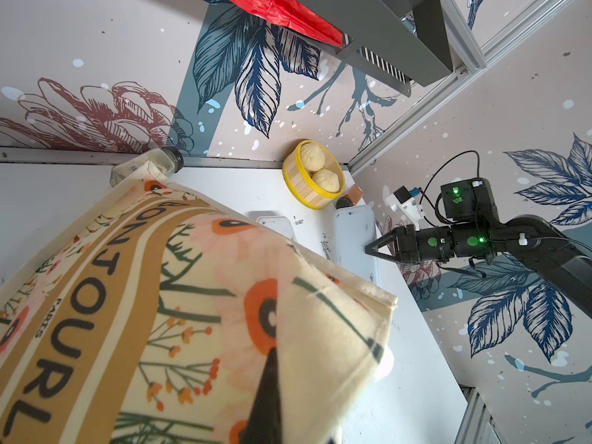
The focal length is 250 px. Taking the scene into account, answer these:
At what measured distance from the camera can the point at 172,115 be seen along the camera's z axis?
0.41 metres

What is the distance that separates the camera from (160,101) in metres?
0.38

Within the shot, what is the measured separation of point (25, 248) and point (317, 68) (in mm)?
510

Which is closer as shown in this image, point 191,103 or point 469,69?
point 191,103

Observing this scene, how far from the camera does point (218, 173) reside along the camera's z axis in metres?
0.50

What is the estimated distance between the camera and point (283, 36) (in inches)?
15.20

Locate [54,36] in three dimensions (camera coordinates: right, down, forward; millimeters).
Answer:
(-266, -191, 257)

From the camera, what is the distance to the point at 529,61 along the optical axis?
0.60 metres

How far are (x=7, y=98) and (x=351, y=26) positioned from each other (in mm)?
403

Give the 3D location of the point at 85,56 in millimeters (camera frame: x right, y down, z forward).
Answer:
(-255, -188, 284)

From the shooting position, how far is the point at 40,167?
1.043 feet

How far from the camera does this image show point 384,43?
0.25m

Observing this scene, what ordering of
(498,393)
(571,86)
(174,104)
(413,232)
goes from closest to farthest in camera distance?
(174,104) → (413,232) → (571,86) → (498,393)

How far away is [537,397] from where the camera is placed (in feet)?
2.19

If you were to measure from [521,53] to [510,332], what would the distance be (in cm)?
64.5

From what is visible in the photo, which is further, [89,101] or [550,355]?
[550,355]

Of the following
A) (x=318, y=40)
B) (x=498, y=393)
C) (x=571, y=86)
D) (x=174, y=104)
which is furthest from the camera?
(x=498, y=393)

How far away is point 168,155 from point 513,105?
78.7 cm

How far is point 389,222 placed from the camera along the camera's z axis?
2.872ft

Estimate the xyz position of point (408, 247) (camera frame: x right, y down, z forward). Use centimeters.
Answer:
(20.7, 4.4, 47.5)

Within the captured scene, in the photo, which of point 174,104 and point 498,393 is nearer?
point 174,104

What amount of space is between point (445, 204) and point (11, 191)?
2.128 feet

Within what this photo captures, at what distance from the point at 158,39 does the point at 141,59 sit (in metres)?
0.04
